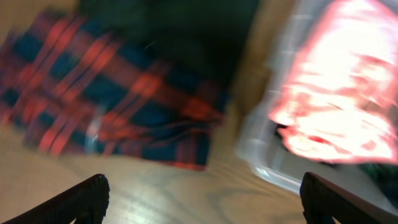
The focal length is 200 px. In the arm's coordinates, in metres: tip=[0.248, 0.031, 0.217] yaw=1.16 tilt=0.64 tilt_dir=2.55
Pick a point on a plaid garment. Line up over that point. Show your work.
Plaid garment: pixel (106, 100)
Going straight down, the gripper lands at: (180, 159)
Offset right in the picture: about -0.107 m
Offset up in the picture: about 0.082 m
Picture right, in the arm's axes = (cos(yaw), sin(yaw)) = (cos(1.16), sin(1.16)) = (0.399, 0.917)
Picture up, in the arm's axes = (-sin(yaw), cos(yaw)) = (-0.917, 0.399)
Move = offset right * picture right + offset up * picture up = -0.107 * (0.399, 0.917) + 0.082 * (-0.917, 0.399) = (-0.118, -0.065) m
Target = tip + move = (0.248, 0.031) + (-0.118, -0.065) = (0.130, -0.034) m
Distance to move = sqrt((-0.118)^2 + (-0.065)^2) = 0.135 m
Lined up before moving (within 0.02 m)? 0.135 >= 0.02, so no
